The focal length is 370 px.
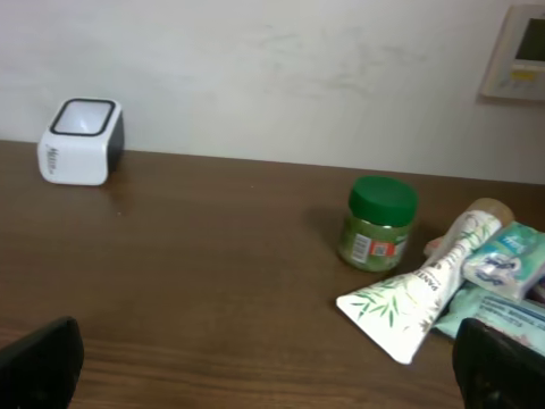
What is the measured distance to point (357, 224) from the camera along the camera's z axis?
37.8 centimetres

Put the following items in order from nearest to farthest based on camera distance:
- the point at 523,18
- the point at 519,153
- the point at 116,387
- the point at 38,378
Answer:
the point at 38,378 < the point at 116,387 < the point at 523,18 < the point at 519,153

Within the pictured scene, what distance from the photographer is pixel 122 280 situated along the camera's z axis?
0.351m

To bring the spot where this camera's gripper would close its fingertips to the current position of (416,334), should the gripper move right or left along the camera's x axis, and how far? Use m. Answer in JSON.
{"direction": "right", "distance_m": 0.119}

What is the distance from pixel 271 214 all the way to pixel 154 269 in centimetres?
17.2

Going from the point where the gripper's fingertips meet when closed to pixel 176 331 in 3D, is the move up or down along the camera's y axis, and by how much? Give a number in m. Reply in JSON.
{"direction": "down", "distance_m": 0.071}

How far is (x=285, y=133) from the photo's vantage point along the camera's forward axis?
2.015ft

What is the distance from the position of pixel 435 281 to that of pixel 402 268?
87 mm

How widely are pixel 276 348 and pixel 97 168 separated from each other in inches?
13.48

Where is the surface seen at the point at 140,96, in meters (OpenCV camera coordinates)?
(-0.212, -0.173, 0.582)

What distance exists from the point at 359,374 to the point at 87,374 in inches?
7.99

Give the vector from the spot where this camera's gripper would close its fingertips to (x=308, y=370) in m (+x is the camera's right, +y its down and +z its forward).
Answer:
(0.030, 0.094, 0.189)

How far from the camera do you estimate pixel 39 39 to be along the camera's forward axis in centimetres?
54.0

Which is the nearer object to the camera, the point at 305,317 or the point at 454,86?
the point at 305,317

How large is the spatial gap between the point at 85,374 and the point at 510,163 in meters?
0.689

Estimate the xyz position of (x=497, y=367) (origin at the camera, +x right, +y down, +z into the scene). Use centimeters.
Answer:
(4.7, 3.4, 7.8)

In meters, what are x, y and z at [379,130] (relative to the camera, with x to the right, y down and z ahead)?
(0.177, -0.123, 0.611)

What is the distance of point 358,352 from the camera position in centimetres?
30.4

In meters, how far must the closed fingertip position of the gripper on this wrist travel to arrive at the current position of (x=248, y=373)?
0.205

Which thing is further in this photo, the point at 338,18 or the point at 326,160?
the point at 326,160

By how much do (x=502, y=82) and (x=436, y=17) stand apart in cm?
14.7

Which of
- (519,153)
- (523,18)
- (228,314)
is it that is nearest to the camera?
(228,314)

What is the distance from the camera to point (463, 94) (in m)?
0.583

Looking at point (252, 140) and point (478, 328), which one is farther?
point (252, 140)

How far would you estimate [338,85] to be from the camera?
0.577 m

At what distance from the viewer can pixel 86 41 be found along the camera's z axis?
543 mm

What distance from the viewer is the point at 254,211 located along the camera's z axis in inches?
19.09
